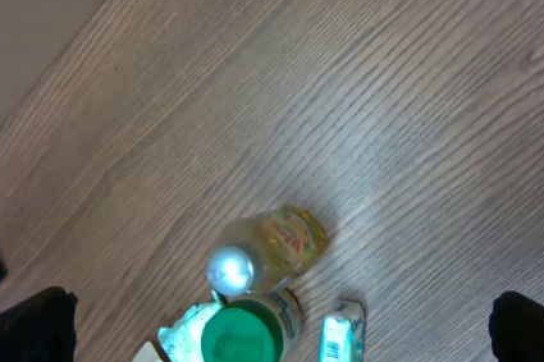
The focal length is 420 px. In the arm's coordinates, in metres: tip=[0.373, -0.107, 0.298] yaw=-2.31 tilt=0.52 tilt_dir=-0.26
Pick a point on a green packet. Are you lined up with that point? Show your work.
Green packet: at (343, 325)
Spot straight below the gripper: (377, 207)
Offset right in the picture ≈ -0.025 m
Offset up in the picture ≈ -0.094 m
Picture right, in the arm's axes = (cos(yaw), sin(yaw)) = (cos(-2.31), sin(-2.31)) = (-0.674, -0.739)
Picture up, in the arm's axes = (-sin(yaw), cos(yaw)) = (0.739, -0.674)
Move = offset right × picture right + offset up × picture up = -0.025 × (-0.674, -0.739) + (-0.094) × (0.739, -0.674) = (-0.053, 0.082) m
New position = tip + move = (0.373, -0.107) + (-0.053, 0.082) = (0.320, -0.025) m
Distance to move = √((-0.053)² + 0.082²) = 0.098 m
Lined up (within 0.02 m)? 0.098 ≥ 0.02, so no
